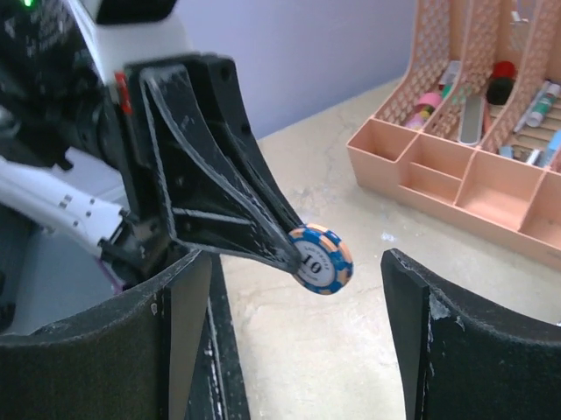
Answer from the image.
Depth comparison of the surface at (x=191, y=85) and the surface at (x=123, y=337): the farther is the surface at (x=191, y=85).
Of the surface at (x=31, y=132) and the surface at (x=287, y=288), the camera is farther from the surface at (x=287, y=288).
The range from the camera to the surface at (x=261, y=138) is 763 millimeters.
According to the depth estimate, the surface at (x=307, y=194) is 631 millimeters from the camera.
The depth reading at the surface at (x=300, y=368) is 463 millimeters.
